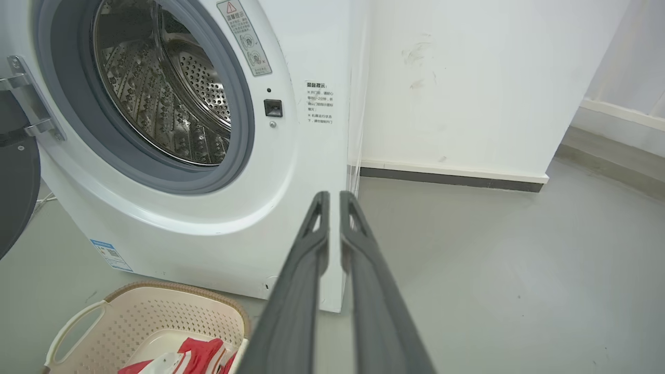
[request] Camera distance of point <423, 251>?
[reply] About 73.6 centimeters.
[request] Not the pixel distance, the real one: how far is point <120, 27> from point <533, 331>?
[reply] About 106.6 centimeters.
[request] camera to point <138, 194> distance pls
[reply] About 47.9 centimeters.
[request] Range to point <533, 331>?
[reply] About 54.3 centimeters.
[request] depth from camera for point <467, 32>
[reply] About 70.0 centimeters.
